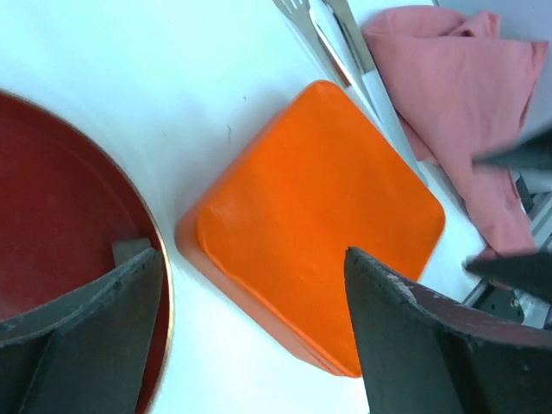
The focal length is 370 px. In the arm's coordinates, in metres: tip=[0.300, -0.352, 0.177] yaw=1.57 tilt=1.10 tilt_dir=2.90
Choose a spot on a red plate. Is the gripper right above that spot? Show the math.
Red plate: at (13, 202)
Where the gripper would land: (163, 262)
Error right in the image: about -0.104 m
Error up in the image: about 0.040 m
Image right, in the arm's axes = (cos(yaw), sin(yaw)) = (cos(1.57), sin(1.57)) = (0.001, 1.000)
Image up, in the arm's axes = (-sin(yaw), cos(yaw)) = (-1.000, 0.001)
Move = error right * image right + error up * image up = -0.104 * (0.001, 1.000) + 0.040 * (-1.000, 0.001) = (-0.040, -0.104) m
Target = tip + move = (0.300, -0.352) + (-0.040, -0.104) = (0.260, -0.456) m
Distance to move = sqrt((-0.040)^2 + (-0.104)^2) = 0.111 m
Lined up (within 0.02 m)? 0.111 >= 0.02, so no
